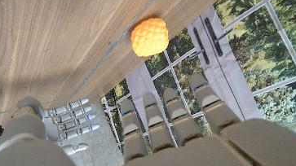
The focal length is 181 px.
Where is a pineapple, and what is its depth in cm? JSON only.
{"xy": [148, 36], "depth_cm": 44.6}
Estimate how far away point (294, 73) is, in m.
0.446
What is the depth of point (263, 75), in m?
0.492
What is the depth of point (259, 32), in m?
0.483
